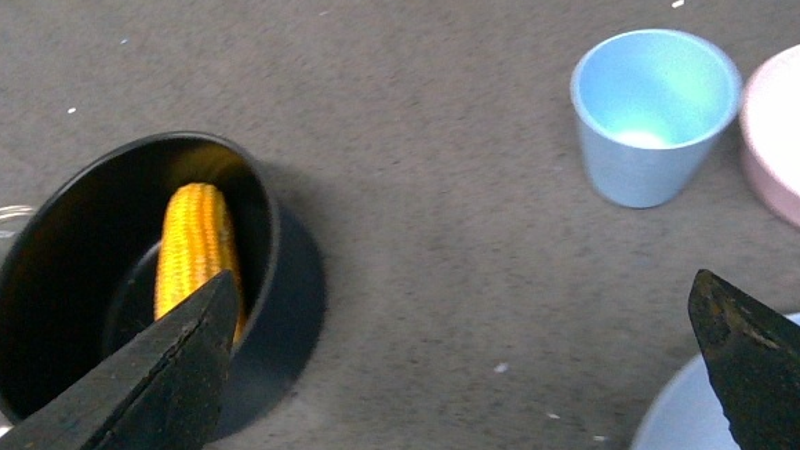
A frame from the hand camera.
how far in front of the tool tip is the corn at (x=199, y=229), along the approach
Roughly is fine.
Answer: 19 centimeters.
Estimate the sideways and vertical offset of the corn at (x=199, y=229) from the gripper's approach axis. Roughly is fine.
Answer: 14 centimeters to the left / 14 centimeters down.
